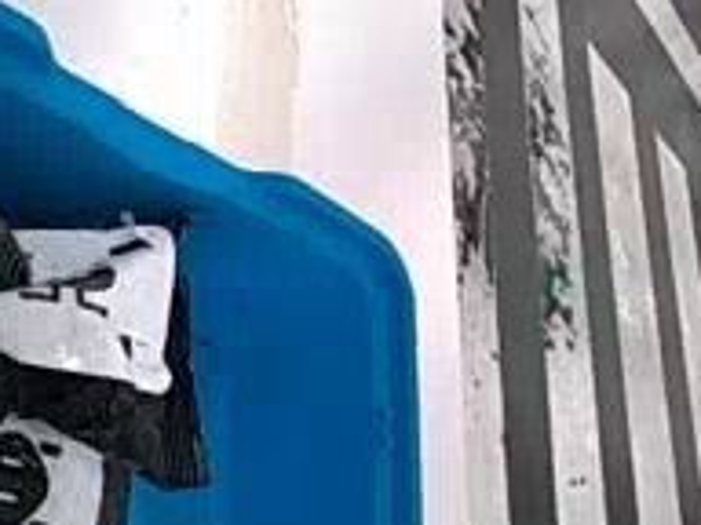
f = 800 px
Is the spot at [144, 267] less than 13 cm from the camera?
No.
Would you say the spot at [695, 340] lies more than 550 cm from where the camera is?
No.
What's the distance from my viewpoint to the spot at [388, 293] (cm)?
~29.4 cm.
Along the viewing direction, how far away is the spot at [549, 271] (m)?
~2.760 m.
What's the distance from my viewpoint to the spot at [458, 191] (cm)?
~233.1 cm.
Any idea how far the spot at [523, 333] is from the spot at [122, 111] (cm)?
~235.3 cm.
